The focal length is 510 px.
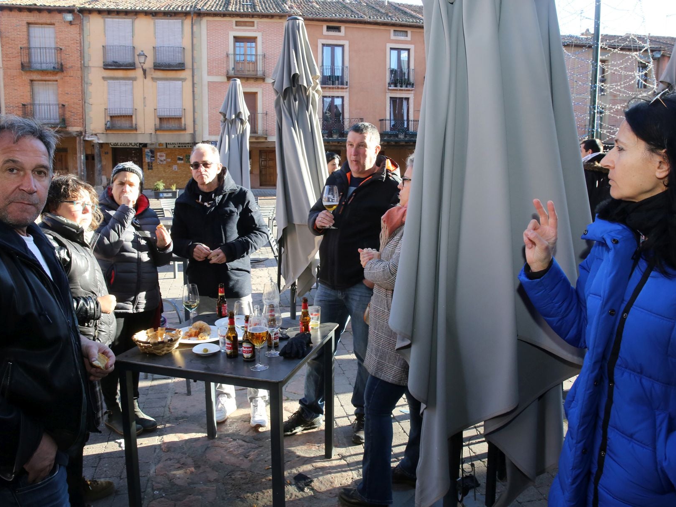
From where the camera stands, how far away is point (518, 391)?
1.90m

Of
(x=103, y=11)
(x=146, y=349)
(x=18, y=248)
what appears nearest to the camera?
(x=18, y=248)

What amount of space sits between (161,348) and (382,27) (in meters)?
29.7

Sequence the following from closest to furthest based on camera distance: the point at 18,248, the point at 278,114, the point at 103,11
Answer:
the point at 18,248 → the point at 278,114 → the point at 103,11

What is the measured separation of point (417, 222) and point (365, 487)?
5.24 ft

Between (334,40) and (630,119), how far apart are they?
2932 centimetres

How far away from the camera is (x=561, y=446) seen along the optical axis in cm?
202

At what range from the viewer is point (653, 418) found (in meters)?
1.47

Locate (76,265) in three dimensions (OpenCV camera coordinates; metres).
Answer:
(-1.50, 0.07, 2.87)

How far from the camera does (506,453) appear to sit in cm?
195

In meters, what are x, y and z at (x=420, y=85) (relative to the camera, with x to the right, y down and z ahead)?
(4.88, -9.96, 30.03)

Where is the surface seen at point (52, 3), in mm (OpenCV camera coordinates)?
(-15031, -13140, 26276)

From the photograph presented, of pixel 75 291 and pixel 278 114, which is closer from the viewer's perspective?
pixel 75 291

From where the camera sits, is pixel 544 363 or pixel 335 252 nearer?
pixel 544 363

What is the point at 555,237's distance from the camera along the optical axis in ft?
5.91

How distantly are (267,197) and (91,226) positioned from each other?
23.2 meters

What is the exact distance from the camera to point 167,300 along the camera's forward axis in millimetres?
4838

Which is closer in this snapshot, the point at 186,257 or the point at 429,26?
the point at 429,26

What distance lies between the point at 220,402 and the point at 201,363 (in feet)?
4.55

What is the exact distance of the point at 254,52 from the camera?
1106 inches

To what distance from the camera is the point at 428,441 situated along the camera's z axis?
1.95m

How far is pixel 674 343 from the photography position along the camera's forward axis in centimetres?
141

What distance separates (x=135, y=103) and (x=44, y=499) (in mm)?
28984
